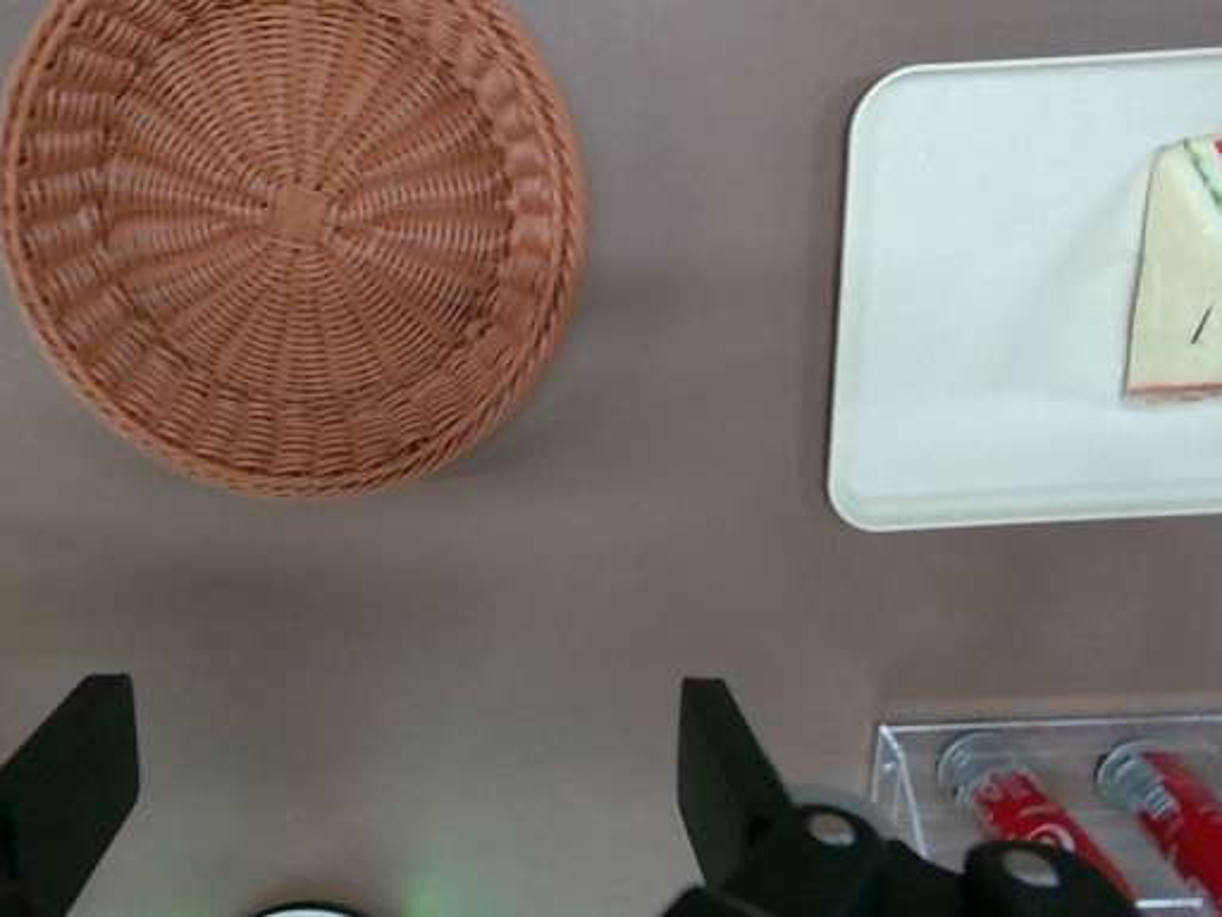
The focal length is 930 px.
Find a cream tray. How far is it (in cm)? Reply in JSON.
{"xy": [977, 287], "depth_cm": 51.9}
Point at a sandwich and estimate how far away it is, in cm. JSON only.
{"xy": [1189, 275], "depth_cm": 47.9}
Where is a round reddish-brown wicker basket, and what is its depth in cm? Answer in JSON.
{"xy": [287, 194], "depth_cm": 48.9}
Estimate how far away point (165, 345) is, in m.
0.515
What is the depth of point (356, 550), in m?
0.571
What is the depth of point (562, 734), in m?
0.614
